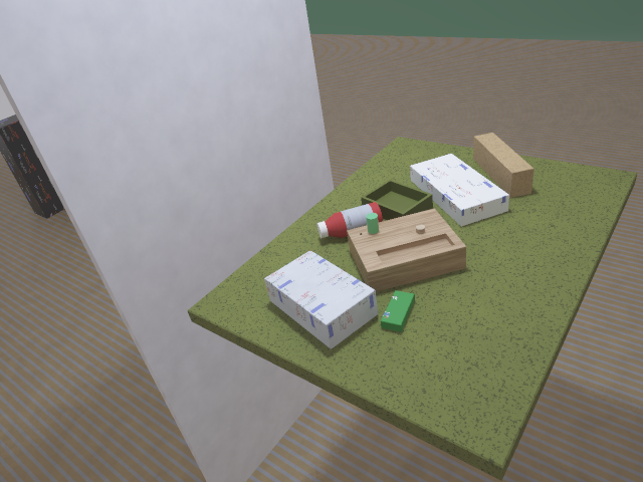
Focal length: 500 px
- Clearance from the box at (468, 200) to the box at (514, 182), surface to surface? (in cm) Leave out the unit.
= 3.0
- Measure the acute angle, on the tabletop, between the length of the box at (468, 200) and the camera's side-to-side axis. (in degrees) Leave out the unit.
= 72
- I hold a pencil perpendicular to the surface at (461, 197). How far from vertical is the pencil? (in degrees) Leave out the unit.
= 0
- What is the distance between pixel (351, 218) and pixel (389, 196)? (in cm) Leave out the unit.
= 15.4
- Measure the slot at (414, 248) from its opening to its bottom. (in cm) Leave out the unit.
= 1.0
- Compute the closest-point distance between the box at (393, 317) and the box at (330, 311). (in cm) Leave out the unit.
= 1.4
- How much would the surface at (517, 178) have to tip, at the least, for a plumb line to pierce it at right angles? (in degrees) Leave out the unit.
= 90
